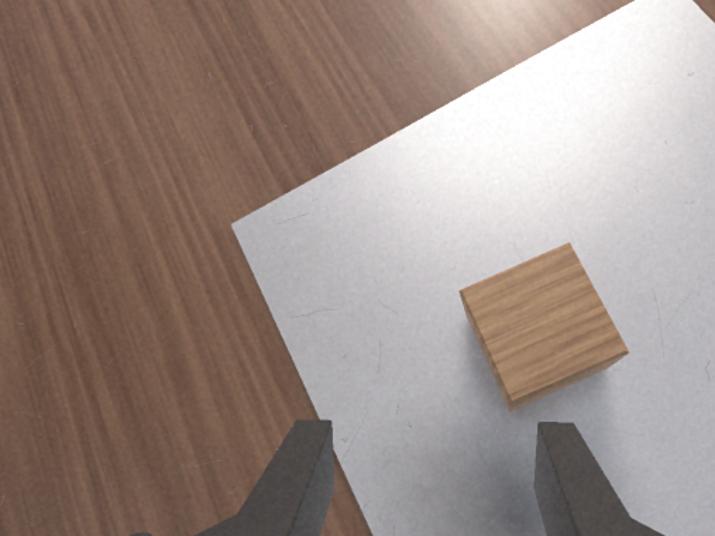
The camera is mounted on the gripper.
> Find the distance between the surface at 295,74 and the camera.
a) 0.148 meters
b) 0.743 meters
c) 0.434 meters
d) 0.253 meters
d
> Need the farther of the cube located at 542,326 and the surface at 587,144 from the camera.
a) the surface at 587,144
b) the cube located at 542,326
a
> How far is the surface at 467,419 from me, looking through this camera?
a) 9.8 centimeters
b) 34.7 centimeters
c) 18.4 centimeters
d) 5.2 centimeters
c
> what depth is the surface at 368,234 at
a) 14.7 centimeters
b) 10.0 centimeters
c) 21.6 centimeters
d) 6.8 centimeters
c
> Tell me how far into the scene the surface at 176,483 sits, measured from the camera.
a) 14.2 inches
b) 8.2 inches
b
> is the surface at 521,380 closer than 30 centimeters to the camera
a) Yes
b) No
a
